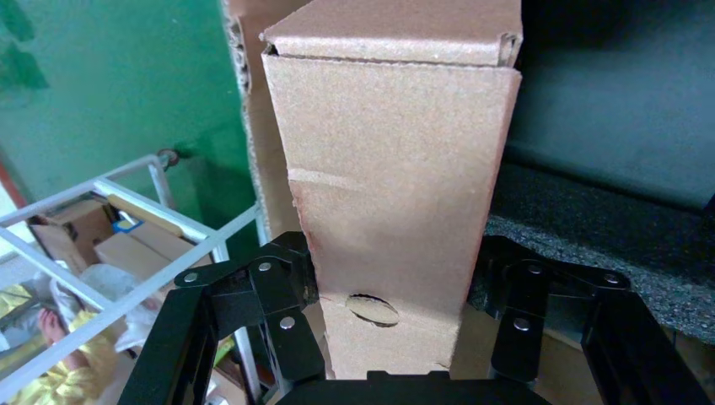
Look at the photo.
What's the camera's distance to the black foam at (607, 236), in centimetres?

25.0 cm, roughly.

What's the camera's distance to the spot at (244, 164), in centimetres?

110.8 cm, roughly.

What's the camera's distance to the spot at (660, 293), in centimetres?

22.7 cm, roughly.

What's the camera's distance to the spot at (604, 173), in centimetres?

29.5 cm, roughly.

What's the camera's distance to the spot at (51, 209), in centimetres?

107.4 cm, roughly.

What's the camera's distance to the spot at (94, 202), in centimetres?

111.0 cm, roughly.

